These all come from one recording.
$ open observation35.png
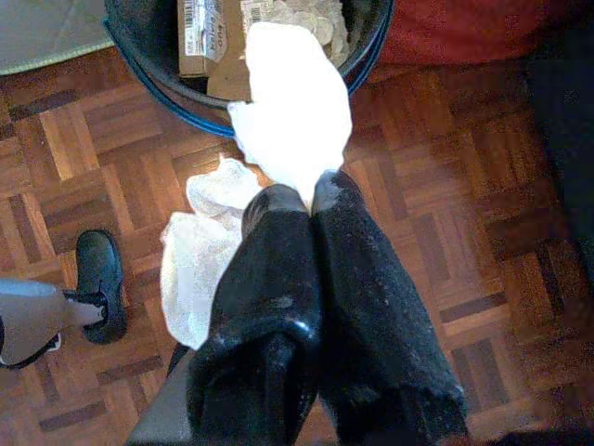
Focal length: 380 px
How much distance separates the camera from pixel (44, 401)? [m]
0.666

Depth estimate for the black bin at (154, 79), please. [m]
0.370

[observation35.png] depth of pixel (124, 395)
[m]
0.665

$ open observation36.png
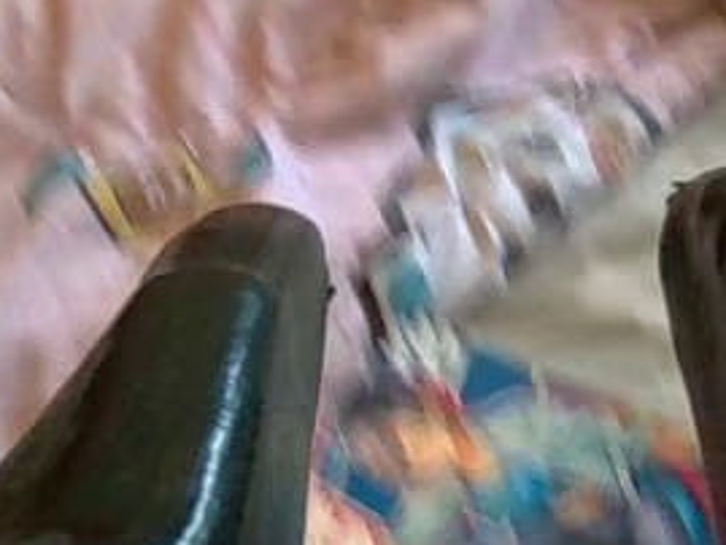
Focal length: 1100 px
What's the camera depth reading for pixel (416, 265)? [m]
0.480

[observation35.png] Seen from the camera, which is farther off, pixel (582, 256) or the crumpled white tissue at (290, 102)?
pixel (582, 256)

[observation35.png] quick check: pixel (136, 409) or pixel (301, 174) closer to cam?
pixel (301, 174)

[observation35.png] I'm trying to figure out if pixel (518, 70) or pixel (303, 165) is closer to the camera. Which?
pixel (303, 165)

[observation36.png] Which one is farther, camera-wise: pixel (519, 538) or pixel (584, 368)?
pixel (584, 368)

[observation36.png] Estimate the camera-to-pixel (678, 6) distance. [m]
0.606

